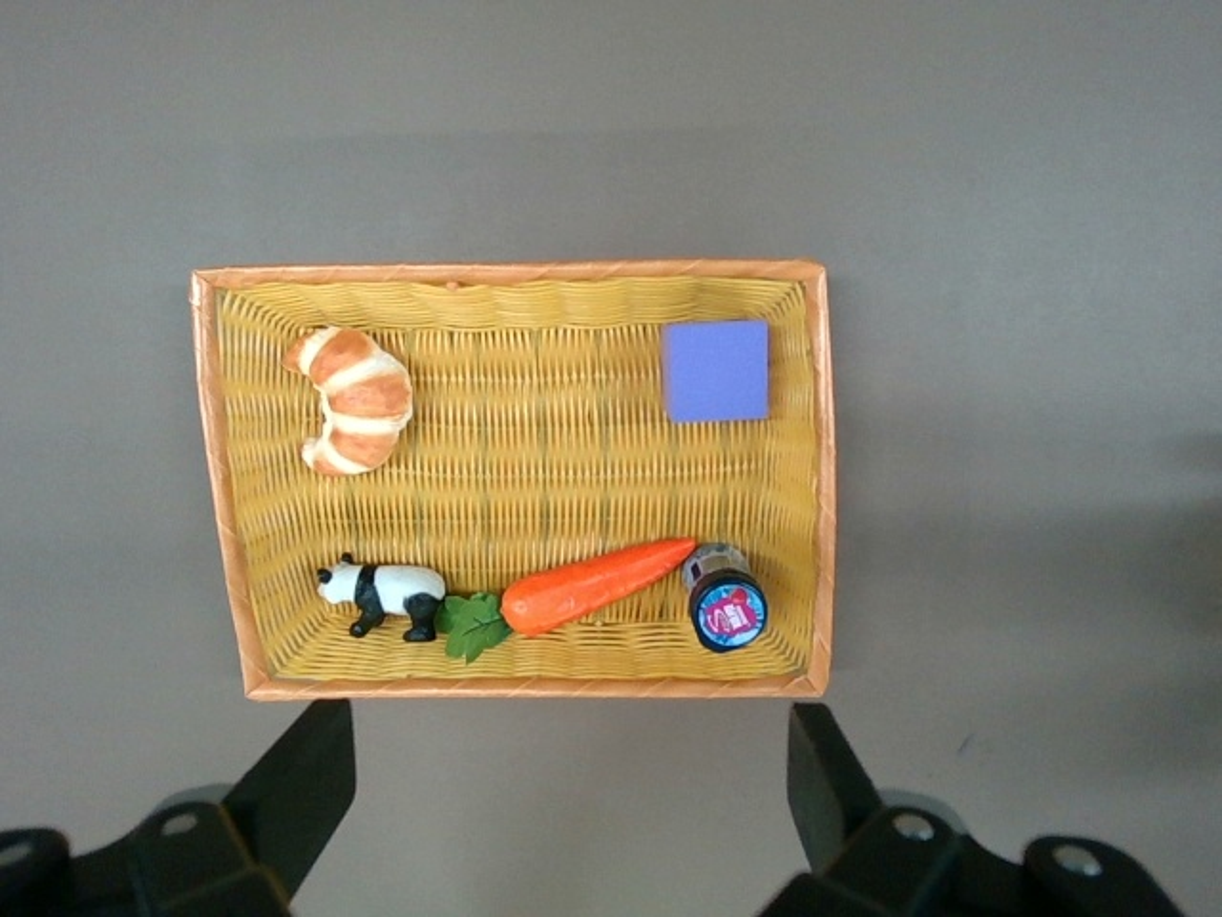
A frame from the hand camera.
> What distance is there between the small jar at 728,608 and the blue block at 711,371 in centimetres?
14.6 centimetres
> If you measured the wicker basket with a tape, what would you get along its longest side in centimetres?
39.7 centimetres
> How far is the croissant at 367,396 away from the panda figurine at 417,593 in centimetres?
13.9 centimetres
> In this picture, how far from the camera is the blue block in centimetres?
45.7 centimetres
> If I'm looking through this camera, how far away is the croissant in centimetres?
47.2 centimetres
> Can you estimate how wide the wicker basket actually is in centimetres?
27.6 centimetres
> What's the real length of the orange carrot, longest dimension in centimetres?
13.3 centimetres
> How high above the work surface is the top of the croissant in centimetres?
5.8 centimetres
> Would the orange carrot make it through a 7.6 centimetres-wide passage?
yes
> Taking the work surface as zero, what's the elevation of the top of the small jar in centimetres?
9.6 centimetres
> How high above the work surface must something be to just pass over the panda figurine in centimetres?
4.2 centimetres
